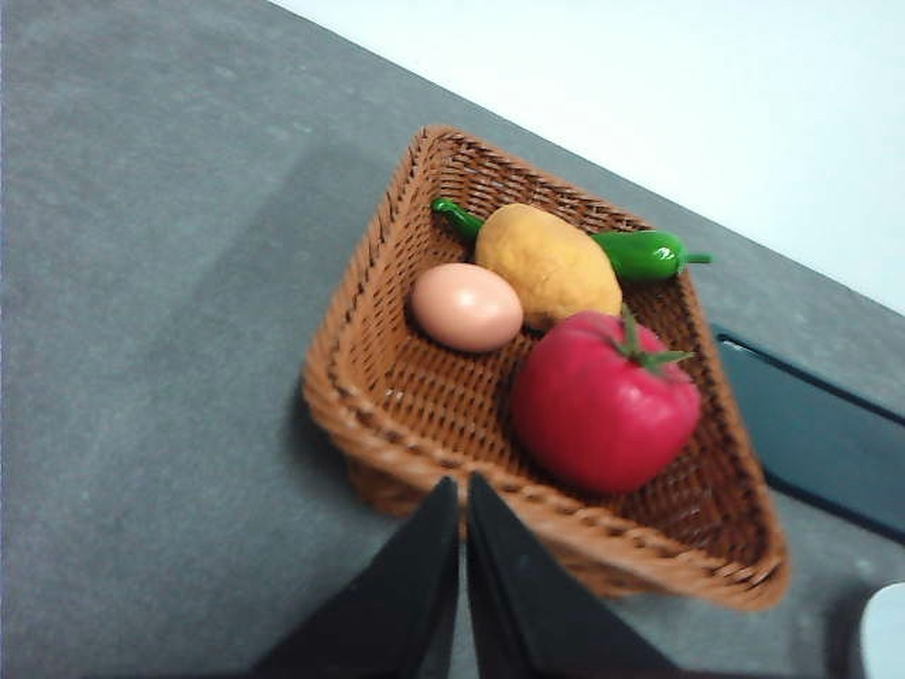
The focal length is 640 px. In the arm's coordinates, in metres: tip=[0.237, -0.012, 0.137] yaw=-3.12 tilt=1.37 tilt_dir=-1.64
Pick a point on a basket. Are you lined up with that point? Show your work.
Basket: at (371, 410)
Where the gripper would land, going straight down: below the picture
Gap right in the picture ~ -0.012 m
Gap up in the picture ~ 0.073 m
Picture right, in the arm's axes = (cos(yaw), sin(yaw)) = (cos(-3.12), sin(-3.12)) = (-1.000, -0.022)
Picture up, in the arm's axes = (-sin(yaw), cos(yaw)) = (0.022, -1.000)
Move = gap right * picture right + gap up * picture up = -0.012 * (-1.000, -0.022) + 0.073 * (0.022, -1.000) = (0.014, -0.073) m
Target = tip + move = (0.237, -0.012) + (0.014, -0.073) = (0.251, -0.085) m
Length of the move = sqrt(0.014**2 + (-0.073)**2) = 0.074 m
Lined up (within 0.02 m)? 0.074 >= 0.02, so no
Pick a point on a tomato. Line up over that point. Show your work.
Tomato: at (607, 405)
Where the gripper would land, going straight down: below the picture
Gap right in the picture ~ 0.080 m
Gap up in the picture ~ 0.114 m
Picture right, in the arm's axes = (cos(yaw), sin(yaw)) = (cos(-3.12), sin(-3.12)) = (-1.000, -0.022)
Picture up, in the arm's axes = (-sin(yaw), cos(yaw)) = (0.022, -1.000)
Move = gap right * picture right + gap up * picture up = 0.080 * (-1.000, -0.022) + 0.114 * (0.022, -1.000) = (-0.077, -0.116) m
Target = tip + move = (0.237, -0.012) + (-0.077, -0.116) = (0.160, -0.128) m
Length of the move = sqrt((-0.077)**2 + (-0.116)**2) = 0.139 m
Lined up before moving (within 0.02 m)? 0.139 >= 0.02, so no
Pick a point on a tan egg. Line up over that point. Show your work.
Tan egg: at (467, 306)
Where the gripper would land, going straight down: below the picture
Gap right in the picture ~ 0.027 m
Gap up in the picture ~ 0.183 m
Picture right, in the arm's axes = (cos(yaw), sin(yaw)) = (cos(-3.12), sin(-3.12)) = (-1.000, -0.022)
Picture up, in the arm's axes = (-sin(yaw), cos(yaw)) = (0.022, -1.000)
Move = gap right * picture right + gap up * picture up = 0.027 * (-1.000, -0.022) + 0.183 * (0.022, -1.000) = (-0.023, -0.184) m
Target = tip + move = (0.237, -0.012) + (-0.023, -0.184) = (0.214, -0.196) m
Length of the move = sqrt((-0.023)**2 + (-0.184)**2) = 0.185 m
Lined up before moving (within 0.02 m)? 0.185 >= 0.02, so no
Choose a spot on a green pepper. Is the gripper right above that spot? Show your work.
Green pepper: at (644, 253)
Where the gripper would land, going straight down: below the picture
Gap right in the picture ~ 0.135 m
Gap up in the picture ~ 0.277 m
Picture right, in the arm's axes = (cos(yaw), sin(yaw)) = (cos(-3.12), sin(-3.12)) = (-1.000, -0.022)
Picture up, in the arm's axes = (-sin(yaw), cos(yaw)) = (0.022, -1.000)
Move = gap right * picture right + gap up * picture up = 0.135 * (-1.000, -0.022) + 0.277 * (0.022, -1.000) = (-0.129, -0.280) m
Target = tip + move = (0.237, -0.012) + (-0.129, -0.280) = (0.108, -0.292) m
Length of the move = sqrt((-0.129)**2 + (-0.280)**2) = 0.308 m
Lined up (within 0.02 m)? 0.308 >= 0.02, so no
